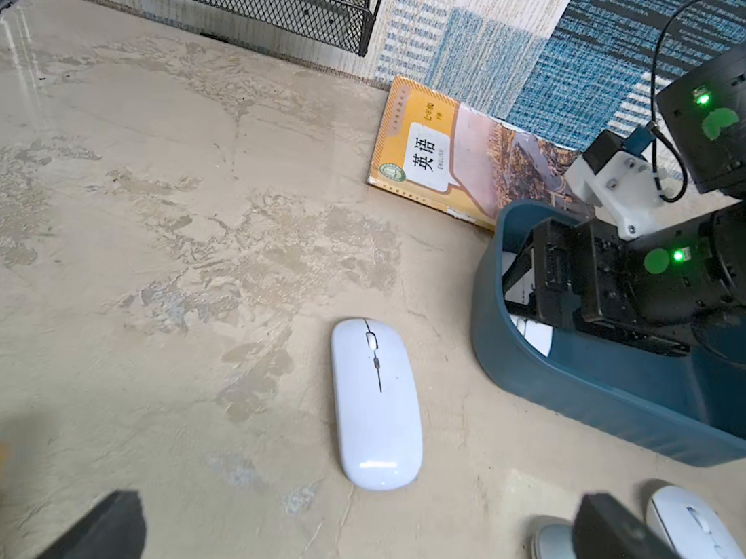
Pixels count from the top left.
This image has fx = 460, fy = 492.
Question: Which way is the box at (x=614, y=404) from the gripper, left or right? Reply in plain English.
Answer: That's right.

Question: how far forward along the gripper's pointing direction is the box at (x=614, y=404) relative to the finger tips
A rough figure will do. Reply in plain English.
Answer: 0.17 meters ahead.

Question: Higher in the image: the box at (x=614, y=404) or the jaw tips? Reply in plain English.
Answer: The box at (x=614, y=404) is higher in the image.

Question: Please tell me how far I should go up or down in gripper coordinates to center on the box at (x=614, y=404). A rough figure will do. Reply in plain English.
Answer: The gripper should go 0.14 meters down.

